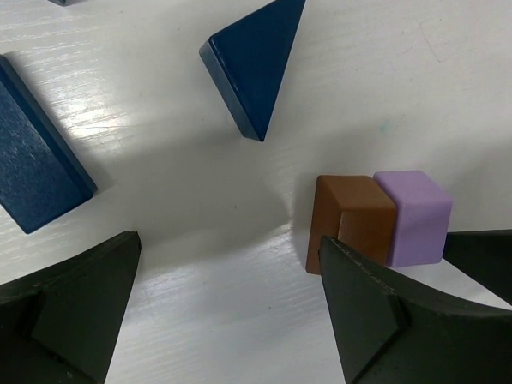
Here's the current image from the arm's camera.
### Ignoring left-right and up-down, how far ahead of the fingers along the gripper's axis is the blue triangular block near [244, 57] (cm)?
3.0 cm

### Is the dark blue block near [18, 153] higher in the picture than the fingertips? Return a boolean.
True

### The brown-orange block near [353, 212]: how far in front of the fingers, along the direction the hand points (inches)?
0.4 in

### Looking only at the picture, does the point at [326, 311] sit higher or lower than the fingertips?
Lower

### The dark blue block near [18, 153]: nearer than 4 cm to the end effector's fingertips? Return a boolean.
False

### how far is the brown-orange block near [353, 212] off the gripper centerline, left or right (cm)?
Right 5.6 cm

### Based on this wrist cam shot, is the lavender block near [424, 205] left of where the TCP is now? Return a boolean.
False

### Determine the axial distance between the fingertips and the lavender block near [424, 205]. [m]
0.018 m

